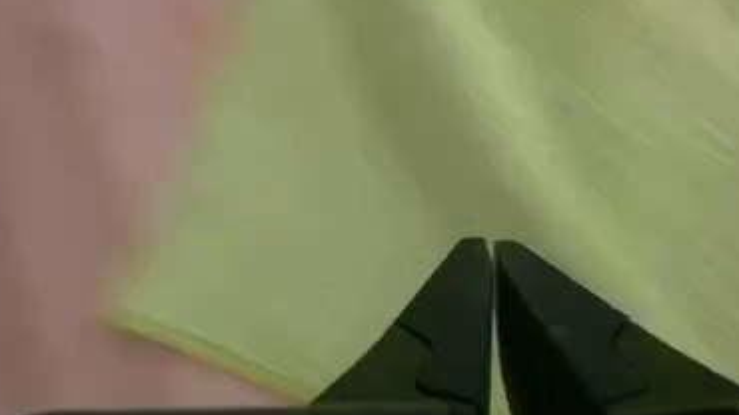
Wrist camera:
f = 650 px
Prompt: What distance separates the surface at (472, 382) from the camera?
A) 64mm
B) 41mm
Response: A

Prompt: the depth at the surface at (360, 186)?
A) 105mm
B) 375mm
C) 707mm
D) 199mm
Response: D

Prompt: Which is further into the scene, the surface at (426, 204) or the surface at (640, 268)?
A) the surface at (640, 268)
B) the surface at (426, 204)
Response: B

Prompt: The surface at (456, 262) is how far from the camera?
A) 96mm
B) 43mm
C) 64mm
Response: A

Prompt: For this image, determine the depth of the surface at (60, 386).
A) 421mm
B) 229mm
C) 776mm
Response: B

